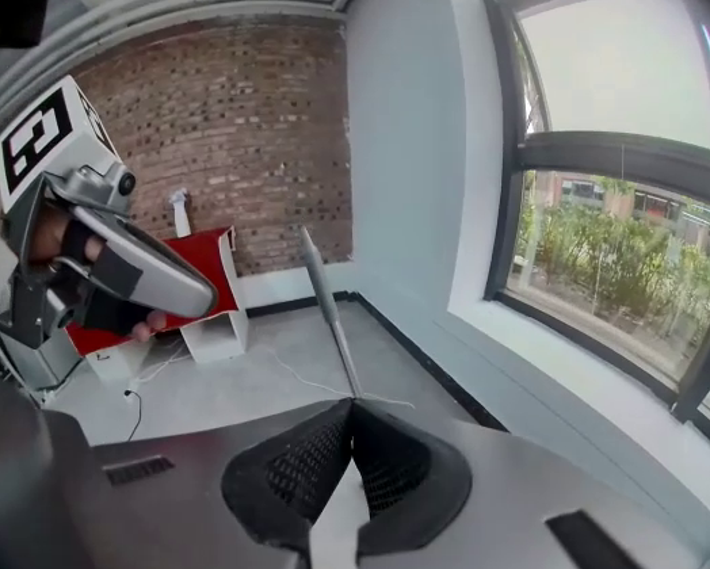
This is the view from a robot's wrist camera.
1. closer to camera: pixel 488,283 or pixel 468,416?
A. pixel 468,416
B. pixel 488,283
A.
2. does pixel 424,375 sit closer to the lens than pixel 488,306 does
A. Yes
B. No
B.
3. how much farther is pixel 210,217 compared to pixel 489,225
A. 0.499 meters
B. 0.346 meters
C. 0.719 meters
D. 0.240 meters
A.
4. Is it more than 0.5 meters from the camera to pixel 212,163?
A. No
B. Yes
B.
